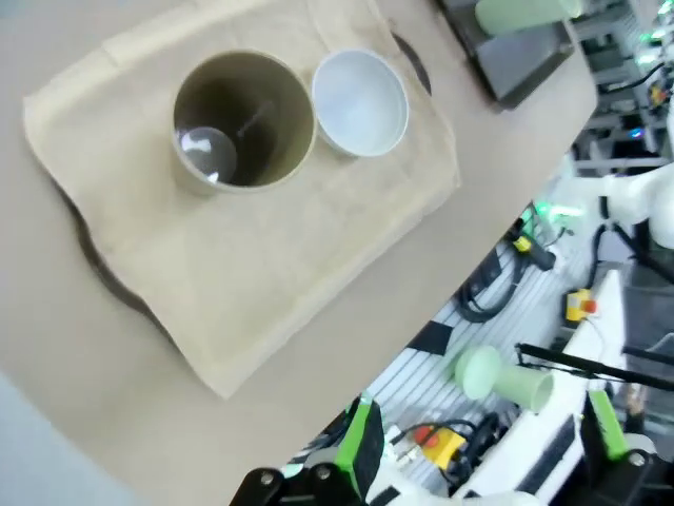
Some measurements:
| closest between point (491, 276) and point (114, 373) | point (114, 373) |
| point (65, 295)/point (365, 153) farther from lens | point (365, 153) |
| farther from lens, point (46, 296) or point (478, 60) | point (478, 60) |
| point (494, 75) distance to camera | 0.525 m |
